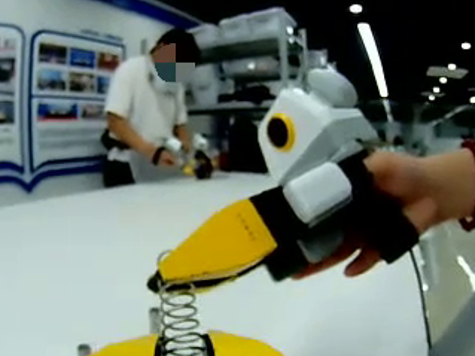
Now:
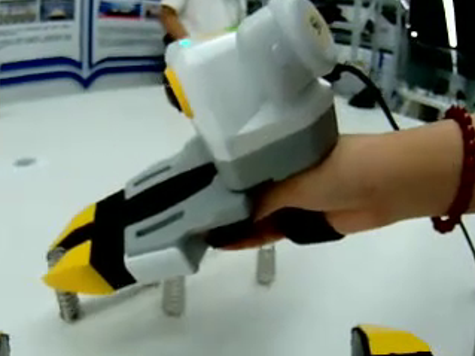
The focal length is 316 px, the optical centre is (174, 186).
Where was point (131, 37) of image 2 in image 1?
[69, 139]
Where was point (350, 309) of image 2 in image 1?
out of view
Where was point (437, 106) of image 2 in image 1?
hidden
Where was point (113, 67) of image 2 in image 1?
[54, 170]
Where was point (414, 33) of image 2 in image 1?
hidden
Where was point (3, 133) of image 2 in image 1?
out of view
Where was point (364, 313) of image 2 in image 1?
out of view
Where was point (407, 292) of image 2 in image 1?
out of view
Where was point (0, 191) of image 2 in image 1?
out of view
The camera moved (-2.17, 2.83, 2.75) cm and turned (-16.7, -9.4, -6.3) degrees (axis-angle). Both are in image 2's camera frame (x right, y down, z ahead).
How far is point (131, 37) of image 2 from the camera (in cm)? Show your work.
In image 1: (69, 139)
Lens distortion: too large to triangulate
Estimated depth ≈ 231.5 cm
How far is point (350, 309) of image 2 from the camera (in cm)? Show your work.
In image 1: out of view, so can't triangulate
Estimated depth ≈ 21.7 cm
